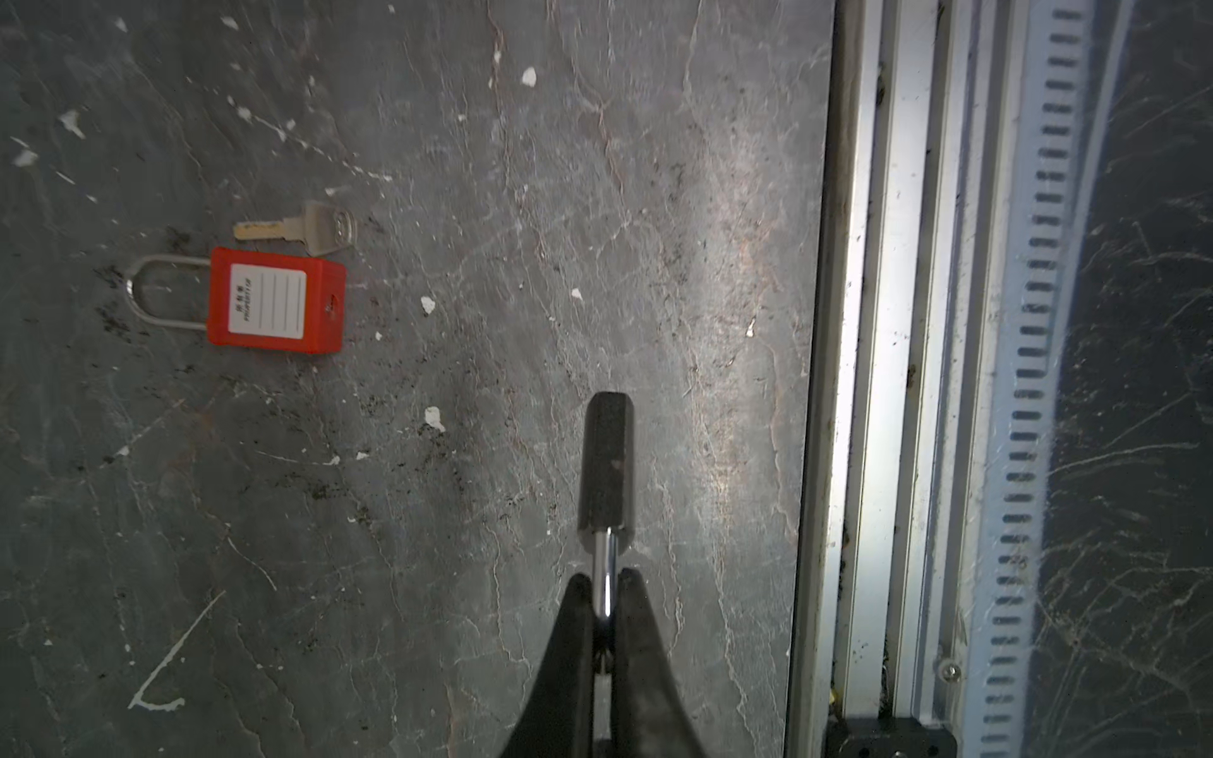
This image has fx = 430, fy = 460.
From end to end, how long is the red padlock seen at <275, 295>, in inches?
4.0 inches.
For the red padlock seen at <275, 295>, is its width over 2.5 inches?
no
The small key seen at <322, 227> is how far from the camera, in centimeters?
The camera is 19.7 centimeters from the small key seen at <322, 227>.
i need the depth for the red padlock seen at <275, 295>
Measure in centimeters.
It's 18.1 centimeters away.
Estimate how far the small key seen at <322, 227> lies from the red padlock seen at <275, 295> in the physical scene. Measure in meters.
Approximately 0.037 meters.
